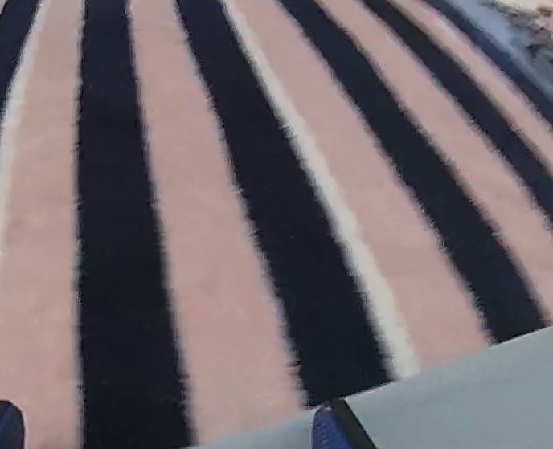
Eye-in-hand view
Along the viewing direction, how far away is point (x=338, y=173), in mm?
Somewhere near 218 mm.
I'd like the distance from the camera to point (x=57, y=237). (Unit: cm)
Roughly 17.6 cm.
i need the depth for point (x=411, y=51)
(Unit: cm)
Depth: 31.2 cm.
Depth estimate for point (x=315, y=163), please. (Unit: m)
That's 0.221 m.
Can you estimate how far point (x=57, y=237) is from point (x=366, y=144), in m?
Somewhere around 0.147 m.
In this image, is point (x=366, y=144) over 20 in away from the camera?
No.
